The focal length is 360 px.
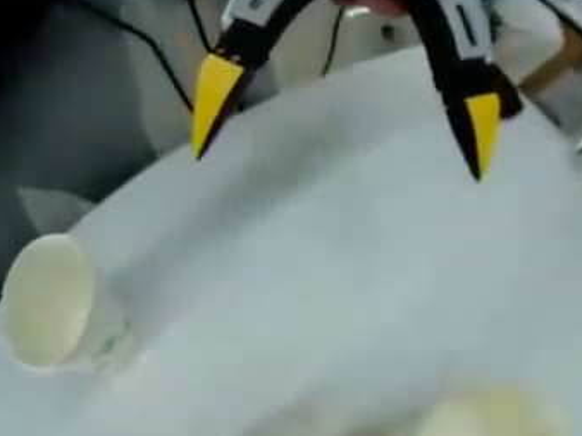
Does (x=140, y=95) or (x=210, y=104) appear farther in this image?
(x=140, y=95)

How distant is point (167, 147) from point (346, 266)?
20.9 cm

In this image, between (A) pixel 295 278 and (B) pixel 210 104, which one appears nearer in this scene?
(B) pixel 210 104

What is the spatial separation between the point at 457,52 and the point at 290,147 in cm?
18.5

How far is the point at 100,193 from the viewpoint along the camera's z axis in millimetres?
327

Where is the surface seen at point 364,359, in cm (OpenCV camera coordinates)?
(5.0, 10.0, 24.1)

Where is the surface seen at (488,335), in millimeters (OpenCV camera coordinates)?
(157, 92, 251)

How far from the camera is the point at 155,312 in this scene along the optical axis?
0.25 meters

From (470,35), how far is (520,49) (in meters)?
1.25

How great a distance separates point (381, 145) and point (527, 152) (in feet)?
0.61

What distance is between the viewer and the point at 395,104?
369mm

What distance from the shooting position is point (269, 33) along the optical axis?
6.60 inches

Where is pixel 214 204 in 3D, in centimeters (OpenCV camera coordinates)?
(-6.3, -1.3, 29.8)

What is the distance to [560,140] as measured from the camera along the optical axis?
0.38 m

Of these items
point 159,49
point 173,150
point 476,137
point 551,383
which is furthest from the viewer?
point 173,150

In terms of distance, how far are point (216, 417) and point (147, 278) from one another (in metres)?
0.11

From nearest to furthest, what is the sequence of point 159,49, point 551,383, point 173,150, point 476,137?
1. point 476,137
2. point 551,383
3. point 159,49
4. point 173,150

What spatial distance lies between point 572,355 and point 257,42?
0.35 metres

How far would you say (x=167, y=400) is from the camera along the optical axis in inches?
8.78

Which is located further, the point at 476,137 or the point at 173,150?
the point at 173,150

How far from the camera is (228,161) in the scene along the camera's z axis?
1.047ft

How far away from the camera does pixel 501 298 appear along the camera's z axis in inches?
10.53

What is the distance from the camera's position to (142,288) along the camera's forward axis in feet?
0.86
